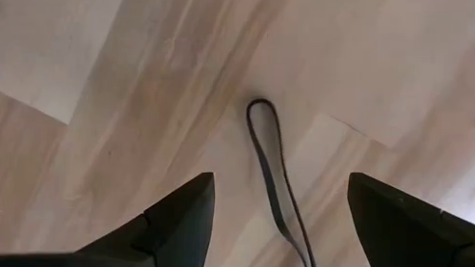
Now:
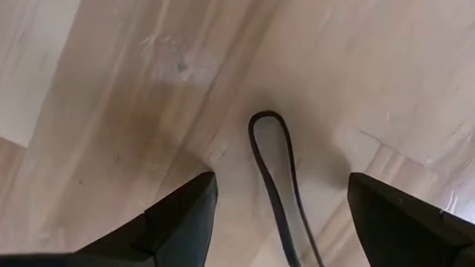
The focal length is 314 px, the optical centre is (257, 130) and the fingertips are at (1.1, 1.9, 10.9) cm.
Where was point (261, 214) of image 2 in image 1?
[255, 184]
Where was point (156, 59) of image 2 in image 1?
[175, 56]
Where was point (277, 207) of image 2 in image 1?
[268, 181]
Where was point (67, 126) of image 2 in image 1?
[102, 108]
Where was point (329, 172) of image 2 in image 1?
[310, 150]
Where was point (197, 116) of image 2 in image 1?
[205, 101]
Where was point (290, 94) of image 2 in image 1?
[279, 86]
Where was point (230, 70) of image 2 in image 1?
[233, 66]
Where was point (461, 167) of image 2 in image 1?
[416, 147]
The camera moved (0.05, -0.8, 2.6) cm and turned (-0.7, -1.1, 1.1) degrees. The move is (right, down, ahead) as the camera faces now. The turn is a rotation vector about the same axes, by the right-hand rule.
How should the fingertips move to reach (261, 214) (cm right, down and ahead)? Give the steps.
Same point in image 1: (255, 184)
Lens distortion: small
Without the rotation = (255, 184) rotated by (0.7, 1.1, -1.1) degrees = (262, 180)
Parallax in y = 180 - 214 = -34 px
Pixels from centre = 180 - 130 = 50 px
Depth = (focal length * move down - pixels from centre * move ahead) / parallax = (314 * (-0.8) - 50 * 2.6) / (-34) = (-251.2 - 130) / (-34) = -381.2 / (-34) = 11.2 cm
Right of the camera = (x - centre x) * depth / focal length = (261 - 257) * 11.2 / 314 = 0.1 cm
Down from the camera = (y - centre y) * depth / focal length = (214 - 130) * 11.2 / 314 = 3.0 cm
From the fingertips = (right, down, depth) - fingertips = (0.1, 3.0, 11.2) - (1.1, 1.9, 10.9) = (-1.0, 1.1, 0.3) cm
Between the fingers? maybe
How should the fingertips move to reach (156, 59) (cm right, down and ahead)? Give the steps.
Same point in image 1: (175, 56)
Lens distortion: small
Without the rotation = (175, 56) rotated by (0.7, 1.1, -1.1) degrees = (180, 54)
Parallax in x = 180 - 156 = 24 px
Pixels from centre = 180 - 257 = -77 px
Depth = (focal length * move right - pixels from centre * move ahead) / parallax = (314 * 0.05 - (-77) * 2.6) / 24 = (15.7 - (-200.2)) / 24 = 215.9 / 24 = 9.0 cm
Right of the camera = (x - centre x) * depth / focal length = (156 - 257) * 9.0 / 314 = -2.9 cm
Down from the camera = (y - centre y) * depth / focal length = (59 - 130) * 9.0 / 314 = -2.0 cm
From the fingertips = (right, down, depth) - fingertips = (-2.9, -2.0, 9.0) - (1.1, 1.9, 10.9) = (-4.0, -3.9, -1.9) cm
Between the fingers? no
